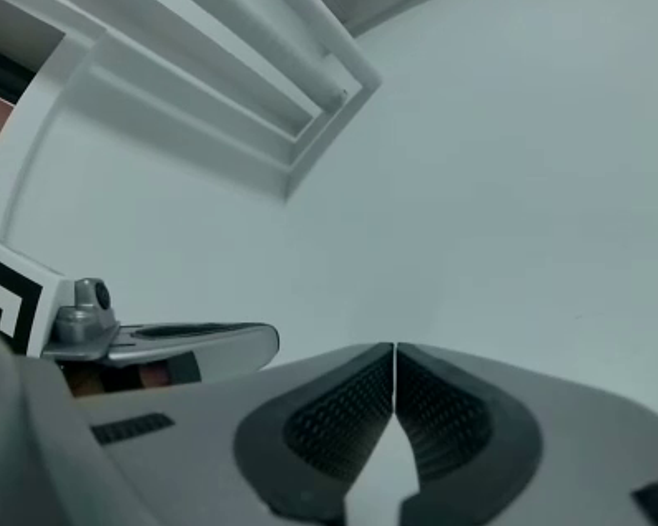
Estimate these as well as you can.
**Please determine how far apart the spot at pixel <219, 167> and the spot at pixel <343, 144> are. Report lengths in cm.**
approx 50.3 cm

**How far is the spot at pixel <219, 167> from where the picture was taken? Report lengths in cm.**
The camera is 94.6 cm from the spot at pixel <219, 167>.

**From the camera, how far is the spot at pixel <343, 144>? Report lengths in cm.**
The depth is 93.7 cm.

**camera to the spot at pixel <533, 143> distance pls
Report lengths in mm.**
I'd estimate 443 mm.

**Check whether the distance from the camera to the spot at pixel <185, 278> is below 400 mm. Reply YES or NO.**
NO

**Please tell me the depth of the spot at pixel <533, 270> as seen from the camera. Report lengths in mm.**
Its depth is about 433 mm.

